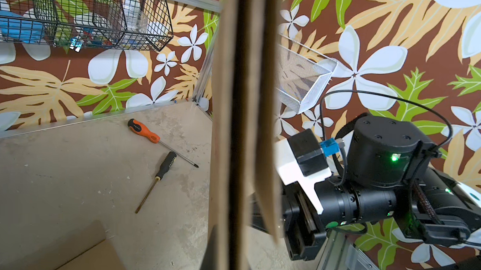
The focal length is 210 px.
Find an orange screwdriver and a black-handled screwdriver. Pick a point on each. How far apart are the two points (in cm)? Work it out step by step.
Orange screwdriver: at (137, 127), depth ≈ 65.5 cm
Black-handled screwdriver: at (171, 157), depth ≈ 62.0 cm
Difference in the image plane ≈ 13.9 cm
Depth difference = 65.5 − 62.0 = 3.5 cm
Straight-line distance = √(difference in the image plane² + depth difference²) = √(13.9² + 3.5²) = 14.3 cm
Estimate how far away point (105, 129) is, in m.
0.633
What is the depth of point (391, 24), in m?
0.520
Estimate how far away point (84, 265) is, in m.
0.378
